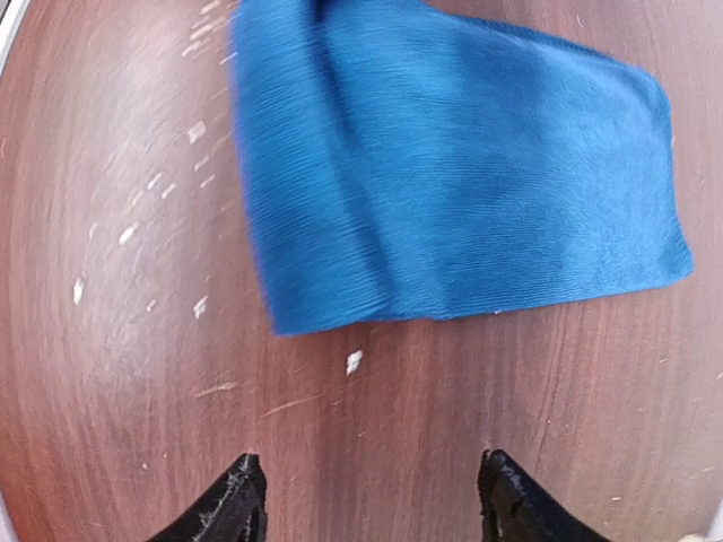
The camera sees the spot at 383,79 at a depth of 13.8 centimeters.
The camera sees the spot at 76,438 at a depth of 12.2 centimeters.
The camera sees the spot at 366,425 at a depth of 15.5 centimeters.
